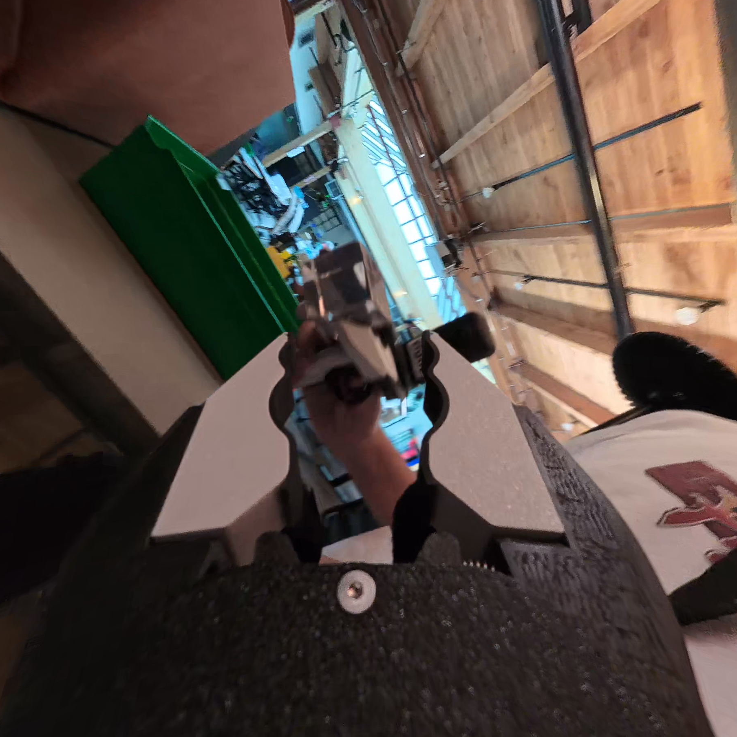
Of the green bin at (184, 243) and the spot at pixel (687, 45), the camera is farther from the spot at pixel (687, 45).
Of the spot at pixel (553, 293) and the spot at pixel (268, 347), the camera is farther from the spot at pixel (553, 293).
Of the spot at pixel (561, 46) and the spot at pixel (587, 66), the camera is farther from the spot at pixel (587, 66).
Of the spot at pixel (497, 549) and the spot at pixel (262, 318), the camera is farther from the spot at pixel (262, 318).
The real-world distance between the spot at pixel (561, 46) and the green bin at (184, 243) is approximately 2.755 metres.
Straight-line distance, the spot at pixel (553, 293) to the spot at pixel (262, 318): 4.513 metres.
